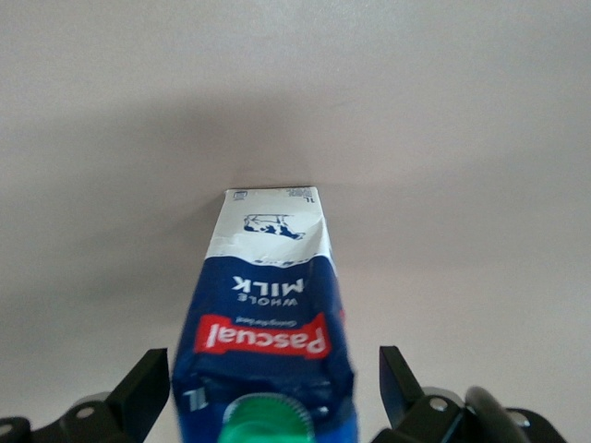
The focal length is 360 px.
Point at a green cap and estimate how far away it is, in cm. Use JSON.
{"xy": [261, 417], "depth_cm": 12.1}
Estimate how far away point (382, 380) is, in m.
0.143
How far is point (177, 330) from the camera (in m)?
0.342
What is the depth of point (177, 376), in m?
0.123
